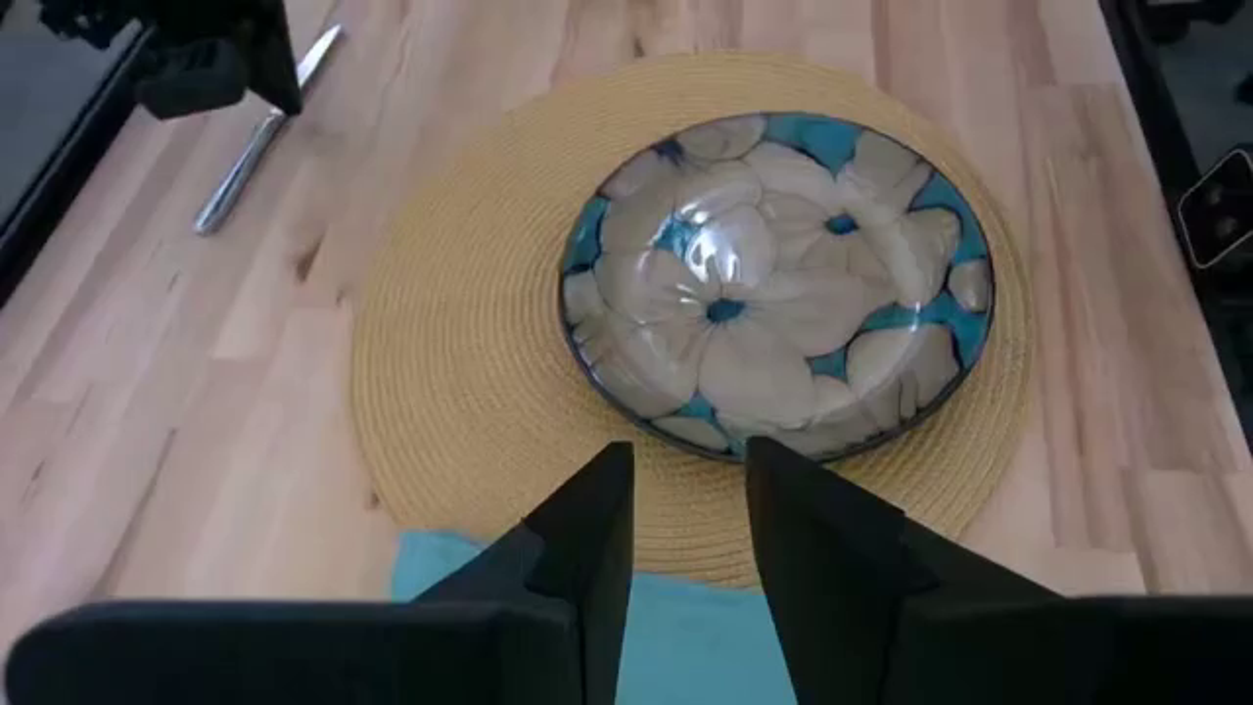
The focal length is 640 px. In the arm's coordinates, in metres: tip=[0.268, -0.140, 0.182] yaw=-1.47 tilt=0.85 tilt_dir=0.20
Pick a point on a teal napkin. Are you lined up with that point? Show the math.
Teal napkin: pixel (701, 657)
Spot straight below the gripper: (704, 605)
Error right in the image ≈ -0.003 m
Error up in the image ≈ -0.019 m
Image right, in the arm's axes = (cos(yaw), sin(yaw)) = (cos(-1.47), sin(-1.47)) = (0.101, -0.995)
Image up, in the arm's axes = (-sin(yaw), cos(yaw)) = (0.995, 0.101)
Move = error right × image right + error up × image up = -0.003 × (0.101, -0.995) + (-0.019) × (0.995, 0.101) = (-0.019, 0.001) m
Target = tip + move = (0.268, -0.140) + (-0.019, 0.001) = (0.249, -0.139) m
Distance to move = √((-0.019)² + 0.001²) = 0.019 m
Lined up (within 0.02 m)? 0.019 < 0.02, so yes
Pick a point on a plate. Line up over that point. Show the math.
Plate: pixel (776, 290)
Spot straight below the gripper: (704, 605)
Error right in the image ≈ 0.045 m
Error up in the image ≈ 0.156 m
Image right, in the arm's axes = (cos(yaw), sin(yaw)) = (cos(-1.47), sin(-1.47)) = (0.101, -0.995)
Image up, in the arm's axes = (-sin(yaw), cos(yaw)) = (0.995, 0.101)
Move = error right × image right + error up × image up = 0.045 × (0.101, -0.995) + 0.156 × (0.995, 0.101) = (0.160, -0.029) m
Target = tip + move = (0.268, -0.140) + (0.160, -0.029) = (0.428, -0.169) m
Distance to move = √(0.160² + (-0.029)²) = 0.163 m
Lined up before the move (within 0.02 m)? 0.163 ≥ 0.02, so no
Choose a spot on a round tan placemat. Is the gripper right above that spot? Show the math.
Round tan placemat: pixel (484, 420)
Spot straight below the gripper: (704, 605)
Error right in the image ≈ -0.111 m
Error up in the image ≈ 0.097 m
Image right, in the arm's axes = (cos(yaw), sin(yaw)) = (cos(-1.47), sin(-1.47)) = (0.101, -0.995)
Image up, in the arm's axes = (-sin(yaw), cos(yaw)) = (0.995, 0.101)
Move = error right × image right + error up × image up = -0.111 × (0.101, -0.995) + 0.097 × (0.995, 0.101) = (0.085, 0.120) m
Target = tip + move = (0.268, -0.140) + (0.085, 0.120) = (0.353, -0.020) m
Distance to move = √(0.085² + 0.120²) = 0.147 m
Lined up (within 0.02 m)? 0.147 ≥ 0.02, so no
